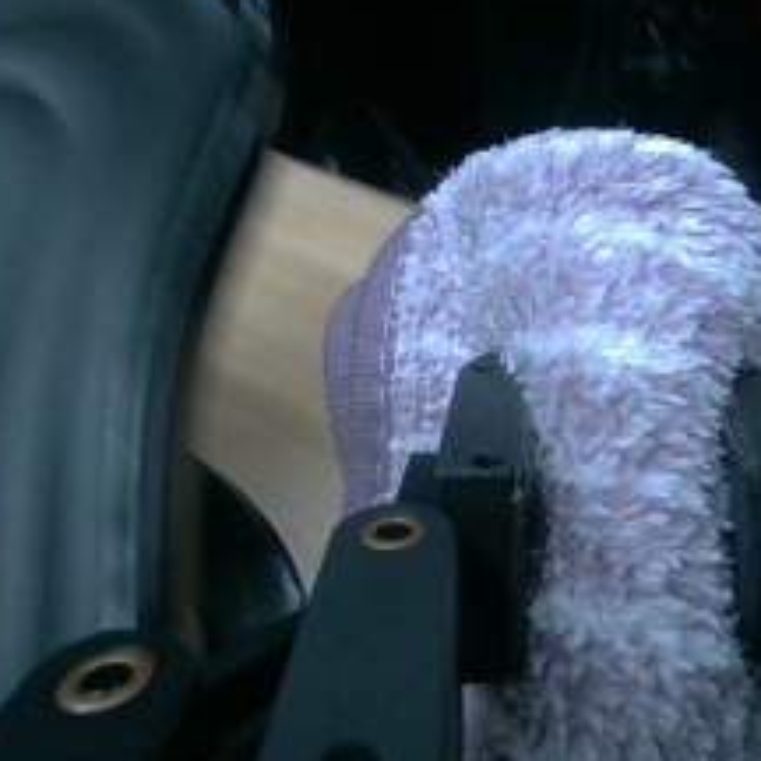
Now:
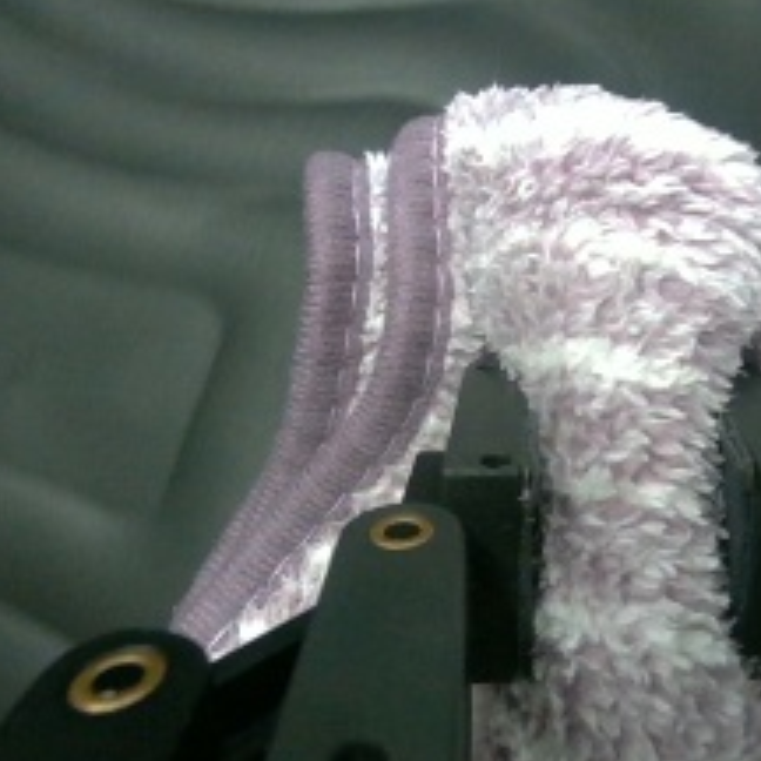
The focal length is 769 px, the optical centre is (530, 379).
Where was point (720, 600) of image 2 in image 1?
moved
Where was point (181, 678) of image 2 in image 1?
on the gripper
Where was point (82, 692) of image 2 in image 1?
on the gripper
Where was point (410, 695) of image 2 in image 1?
on the gripper
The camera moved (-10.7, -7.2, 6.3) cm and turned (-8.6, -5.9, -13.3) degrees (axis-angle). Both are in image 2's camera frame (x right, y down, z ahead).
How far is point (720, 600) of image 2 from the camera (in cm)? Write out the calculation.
Match in image 1: it moved, so can't triangulate
Depth ≈ 8.4 cm
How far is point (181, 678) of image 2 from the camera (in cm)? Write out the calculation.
Match in image 1: it moves with the camera, so can't triangulate
Depth ≈ 5.8 cm
